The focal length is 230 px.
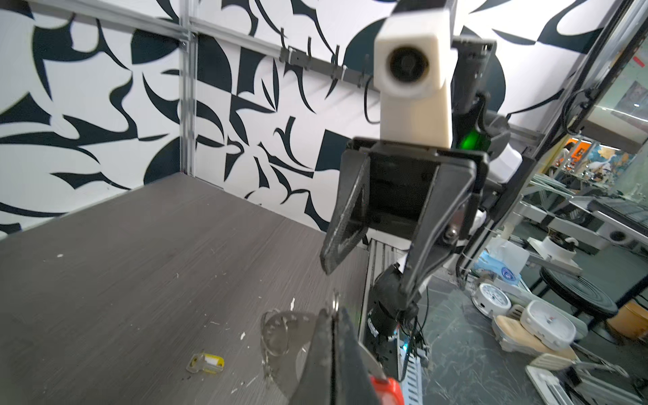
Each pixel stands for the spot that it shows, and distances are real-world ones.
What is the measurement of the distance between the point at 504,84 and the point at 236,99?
2.498 ft

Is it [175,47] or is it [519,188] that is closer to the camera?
[519,188]

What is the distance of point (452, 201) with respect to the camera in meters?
0.127

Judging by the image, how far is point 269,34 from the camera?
0.642 metres

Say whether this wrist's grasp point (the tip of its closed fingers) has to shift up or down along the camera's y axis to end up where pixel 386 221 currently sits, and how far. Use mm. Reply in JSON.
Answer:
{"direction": "up", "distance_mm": 30}

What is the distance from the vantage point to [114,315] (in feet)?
1.249

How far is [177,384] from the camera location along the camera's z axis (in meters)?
0.331

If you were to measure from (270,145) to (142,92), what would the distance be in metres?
0.365

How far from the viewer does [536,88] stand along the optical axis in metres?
0.550

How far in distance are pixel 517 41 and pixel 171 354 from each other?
2.992 ft

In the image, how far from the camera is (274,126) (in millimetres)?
736

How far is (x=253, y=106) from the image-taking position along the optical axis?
729mm

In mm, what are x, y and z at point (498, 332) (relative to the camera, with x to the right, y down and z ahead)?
(411, 323, 562)

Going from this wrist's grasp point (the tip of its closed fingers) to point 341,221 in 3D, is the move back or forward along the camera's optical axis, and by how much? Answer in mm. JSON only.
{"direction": "forward", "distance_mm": 38}

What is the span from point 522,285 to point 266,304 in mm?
892

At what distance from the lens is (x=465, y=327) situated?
0.568 meters

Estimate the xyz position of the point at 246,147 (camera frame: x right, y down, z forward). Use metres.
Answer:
(-0.299, -0.149, 0.787)

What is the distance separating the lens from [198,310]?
0.426 meters

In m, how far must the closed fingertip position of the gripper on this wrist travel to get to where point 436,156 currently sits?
0.115

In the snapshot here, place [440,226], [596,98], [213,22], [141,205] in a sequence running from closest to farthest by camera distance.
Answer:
1. [440,226]
2. [596,98]
3. [141,205]
4. [213,22]

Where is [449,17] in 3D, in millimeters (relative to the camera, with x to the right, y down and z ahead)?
(53, -75, 103)

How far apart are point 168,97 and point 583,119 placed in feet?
3.406

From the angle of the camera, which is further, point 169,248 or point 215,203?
point 215,203

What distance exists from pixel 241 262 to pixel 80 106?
0.492m

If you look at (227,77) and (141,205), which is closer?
(141,205)

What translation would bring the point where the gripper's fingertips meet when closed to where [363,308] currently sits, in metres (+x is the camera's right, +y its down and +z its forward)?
(0.074, 0.202, 0.440)

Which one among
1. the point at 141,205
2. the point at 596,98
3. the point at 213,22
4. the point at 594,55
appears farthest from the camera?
the point at 213,22
